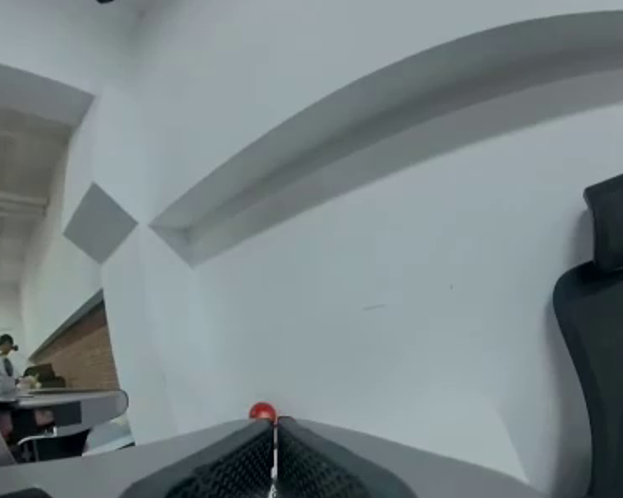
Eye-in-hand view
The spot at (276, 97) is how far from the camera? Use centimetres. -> 60.1 cm
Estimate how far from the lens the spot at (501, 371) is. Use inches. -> 18.5 in
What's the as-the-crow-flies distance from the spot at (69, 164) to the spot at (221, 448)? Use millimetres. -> 1472 mm
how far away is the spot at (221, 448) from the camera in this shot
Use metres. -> 0.065 m
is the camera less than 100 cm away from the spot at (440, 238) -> Yes
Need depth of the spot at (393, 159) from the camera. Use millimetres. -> 646 mm
